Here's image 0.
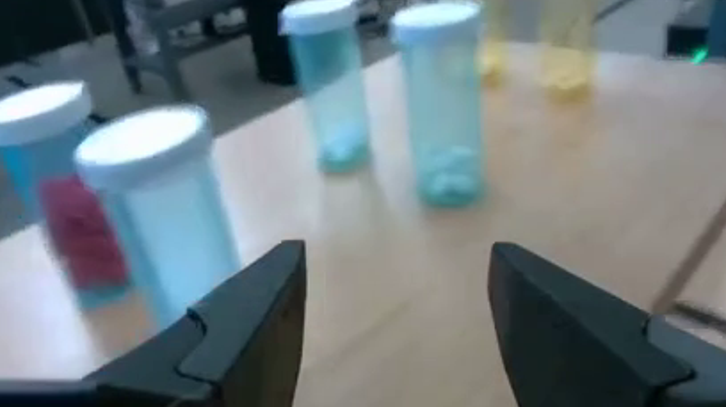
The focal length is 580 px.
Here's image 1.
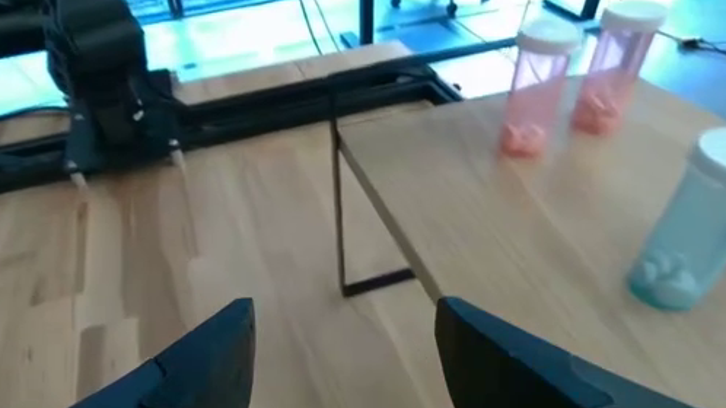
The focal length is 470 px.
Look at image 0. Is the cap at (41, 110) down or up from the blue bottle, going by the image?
Down
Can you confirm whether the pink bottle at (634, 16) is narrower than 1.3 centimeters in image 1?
No
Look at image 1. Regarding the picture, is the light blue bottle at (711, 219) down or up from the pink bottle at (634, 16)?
Down
